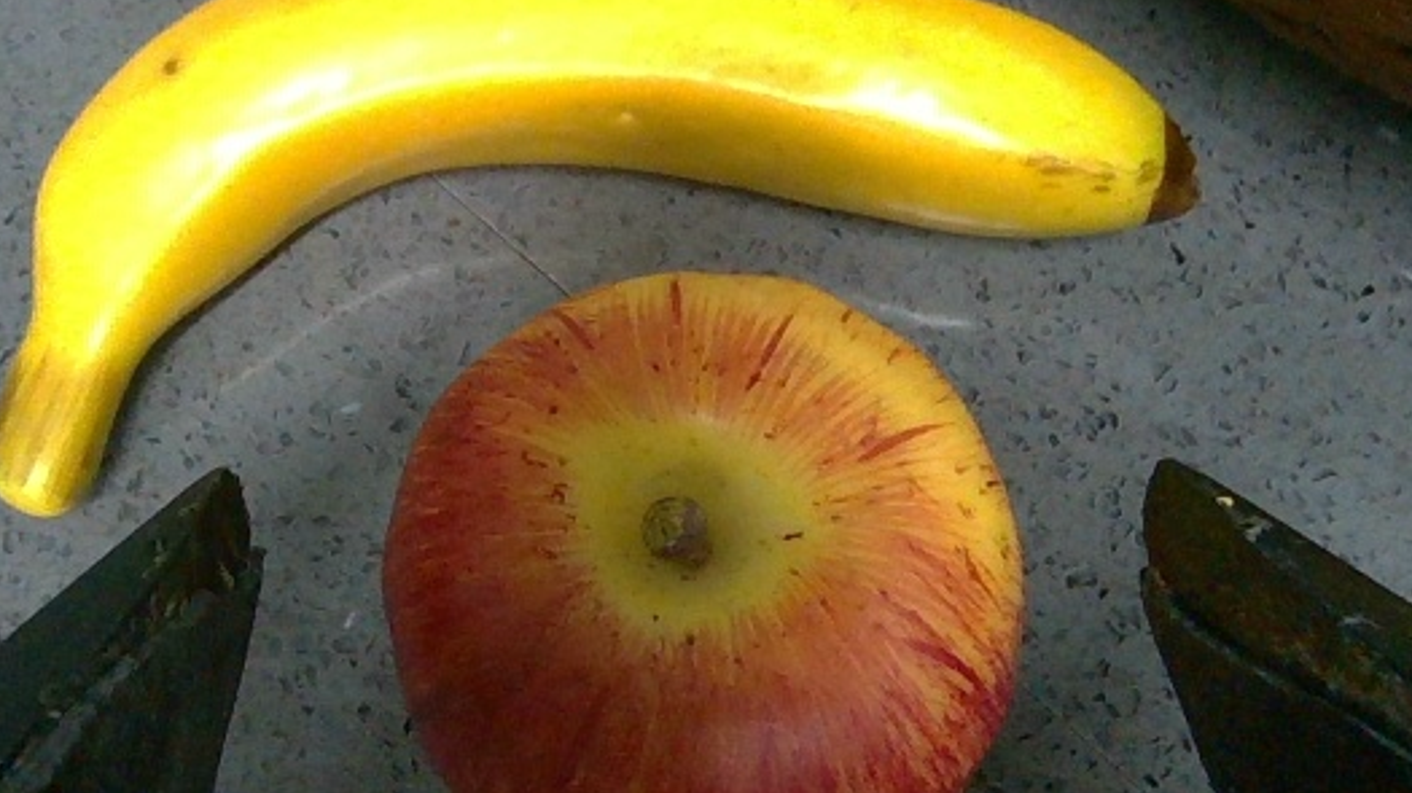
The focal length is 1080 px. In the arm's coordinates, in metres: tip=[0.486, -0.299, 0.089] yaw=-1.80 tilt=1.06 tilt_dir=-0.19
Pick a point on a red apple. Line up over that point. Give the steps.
Red apple: pixel (697, 576)
Where the gripper would land: (668, 500)
Gap right in the picture ≈ 0.003 m
Gap up in the picture ≈ -0.007 m
Picture right, in the arm's axes = (cos(yaw), sin(yaw)) = (cos(-1.80), sin(-1.80)) = (-0.227, -0.974)
Picture up, in the arm's axes = (-sin(yaw), cos(yaw)) = (0.974, -0.227)
Move = gap right · picture right + gap up · picture up = 0.003 · (-0.227, -0.974) + (-0.007) · (0.974, -0.227) = (-0.007, -0.001) m
New position = tip + move = (0.486, -0.299) + (-0.007, -0.001) = (0.479, -0.300) m
Distance to move = √((-0.007)² + (-0.001)²) = 0.007 m
Lined up before the move (within 0.02 m)? 0.007 < 0.02, so yes
